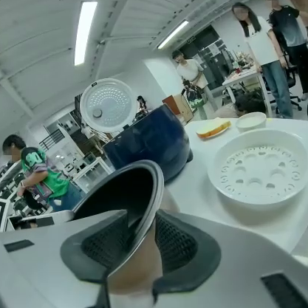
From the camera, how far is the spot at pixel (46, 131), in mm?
From where the picture was taken, the spot at pixel (46, 131) is about 3981 mm away.

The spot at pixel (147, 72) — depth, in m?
The spot at pixel (147, 72) is at a depth of 2.929 m.

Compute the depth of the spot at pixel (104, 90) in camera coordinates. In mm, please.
The depth of the spot at pixel (104, 90) is 457 mm.

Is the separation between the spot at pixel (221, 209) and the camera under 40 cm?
Yep.

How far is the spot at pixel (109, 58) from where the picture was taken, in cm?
Looking through the camera, the spot at pixel (109, 58) is about 236.8 cm away.

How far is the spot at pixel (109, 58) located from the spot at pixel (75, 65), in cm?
Straight-line distance, the spot at pixel (109, 58) to the spot at pixel (75, 65): 144.5 cm.

